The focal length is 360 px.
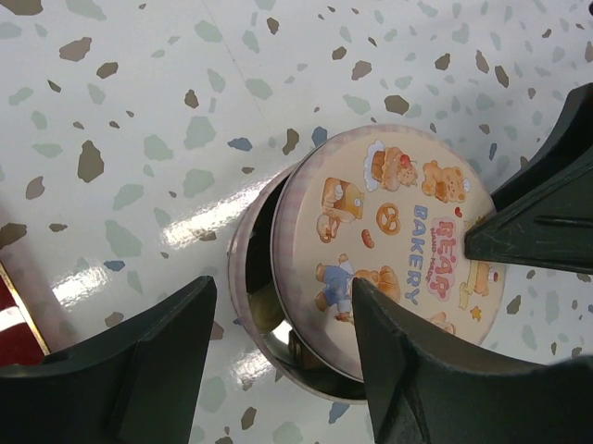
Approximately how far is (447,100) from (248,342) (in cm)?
24.3

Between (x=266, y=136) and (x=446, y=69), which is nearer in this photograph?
(x=266, y=136)

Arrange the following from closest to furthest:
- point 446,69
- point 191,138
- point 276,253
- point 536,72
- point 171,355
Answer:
1. point 171,355
2. point 276,253
3. point 191,138
4. point 446,69
5. point 536,72

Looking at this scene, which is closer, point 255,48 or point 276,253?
point 276,253

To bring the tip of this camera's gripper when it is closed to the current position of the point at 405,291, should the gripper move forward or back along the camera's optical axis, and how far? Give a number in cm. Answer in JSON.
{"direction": "forward", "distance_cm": 2.0}

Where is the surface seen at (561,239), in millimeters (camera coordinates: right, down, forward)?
(128, 7, 176)

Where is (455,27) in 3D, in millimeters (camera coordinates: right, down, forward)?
(130, -168, 303)

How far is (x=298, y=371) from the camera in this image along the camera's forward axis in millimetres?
170

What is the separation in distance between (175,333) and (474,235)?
15.2 centimetres

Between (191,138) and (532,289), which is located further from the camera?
(532,289)

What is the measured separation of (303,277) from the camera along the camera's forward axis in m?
0.15

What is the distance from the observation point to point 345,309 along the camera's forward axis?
0.16 m

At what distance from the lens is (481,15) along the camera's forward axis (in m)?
0.31

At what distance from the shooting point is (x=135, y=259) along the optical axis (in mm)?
216

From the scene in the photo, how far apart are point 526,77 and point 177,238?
327 millimetres

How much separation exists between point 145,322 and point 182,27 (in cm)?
21.6

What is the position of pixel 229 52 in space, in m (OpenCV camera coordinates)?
(-0.050, -0.118, 0.245)

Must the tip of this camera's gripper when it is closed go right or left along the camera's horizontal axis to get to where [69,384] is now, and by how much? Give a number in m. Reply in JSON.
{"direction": "left", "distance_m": 0.027}

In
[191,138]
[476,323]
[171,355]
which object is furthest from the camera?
[191,138]

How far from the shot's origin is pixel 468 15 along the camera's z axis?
30.8 cm

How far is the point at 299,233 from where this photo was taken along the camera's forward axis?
153mm

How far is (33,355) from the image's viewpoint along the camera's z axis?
0.19 m

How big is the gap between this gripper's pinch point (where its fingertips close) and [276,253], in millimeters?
16

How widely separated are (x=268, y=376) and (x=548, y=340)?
0.24 meters

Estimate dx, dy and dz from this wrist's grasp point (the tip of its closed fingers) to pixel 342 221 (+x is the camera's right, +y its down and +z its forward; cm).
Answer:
(2.6, -2.6, 1.3)

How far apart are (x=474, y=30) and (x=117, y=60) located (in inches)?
11.25

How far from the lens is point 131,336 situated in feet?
0.28
